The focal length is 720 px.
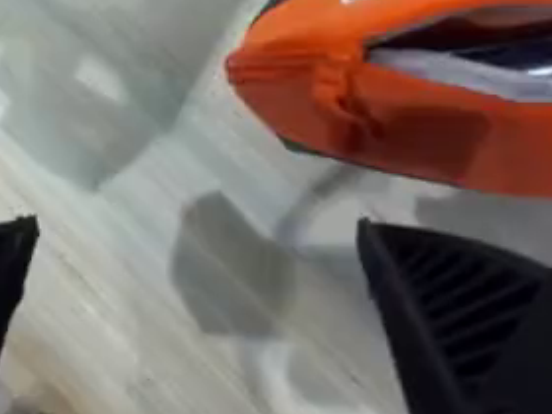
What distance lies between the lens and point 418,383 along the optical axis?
14.2 centimetres

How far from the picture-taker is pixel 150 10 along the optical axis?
0.337m

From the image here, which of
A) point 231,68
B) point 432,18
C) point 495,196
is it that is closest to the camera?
point 432,18

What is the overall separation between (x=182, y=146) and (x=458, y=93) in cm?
15.1

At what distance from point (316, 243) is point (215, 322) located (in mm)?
63

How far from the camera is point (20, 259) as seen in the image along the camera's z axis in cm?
17.1

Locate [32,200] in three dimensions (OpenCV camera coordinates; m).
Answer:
(-0.127, -0.003, 0.364)

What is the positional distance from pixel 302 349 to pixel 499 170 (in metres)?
0.131

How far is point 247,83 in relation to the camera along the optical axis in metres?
0.265

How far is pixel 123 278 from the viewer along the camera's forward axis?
35.9cm

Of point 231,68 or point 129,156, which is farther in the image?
point 129,156

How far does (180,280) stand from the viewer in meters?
0.352

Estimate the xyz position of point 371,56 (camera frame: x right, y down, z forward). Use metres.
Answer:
(0.029, -0.047, 0.228)

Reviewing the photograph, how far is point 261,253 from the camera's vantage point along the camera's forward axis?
341mm

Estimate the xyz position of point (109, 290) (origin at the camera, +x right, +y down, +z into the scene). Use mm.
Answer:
(-85, 43, 361)

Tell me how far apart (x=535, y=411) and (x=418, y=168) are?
16.6 cm

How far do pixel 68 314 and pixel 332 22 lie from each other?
218mm

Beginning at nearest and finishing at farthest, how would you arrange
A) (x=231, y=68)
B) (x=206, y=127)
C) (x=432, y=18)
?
1. (x=432, y=18)
2. (x=231, y=68)
3. (x=206, y=127)

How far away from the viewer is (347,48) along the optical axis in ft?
0.733

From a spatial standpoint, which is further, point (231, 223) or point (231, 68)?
point (231, 223)

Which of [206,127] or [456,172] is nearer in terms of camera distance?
[456,172]

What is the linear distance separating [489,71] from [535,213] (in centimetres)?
10.7

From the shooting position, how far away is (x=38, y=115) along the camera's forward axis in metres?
0.357
